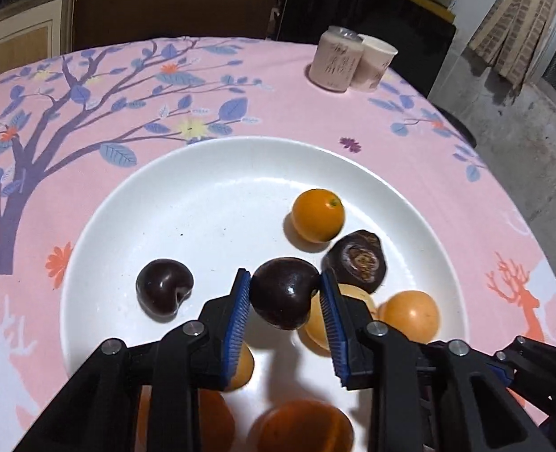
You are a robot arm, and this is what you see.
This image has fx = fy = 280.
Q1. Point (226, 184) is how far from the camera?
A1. 20.0 centimeters

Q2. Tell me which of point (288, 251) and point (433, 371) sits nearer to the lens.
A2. point (433, 371)

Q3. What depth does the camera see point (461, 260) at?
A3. 23.5 centimeters

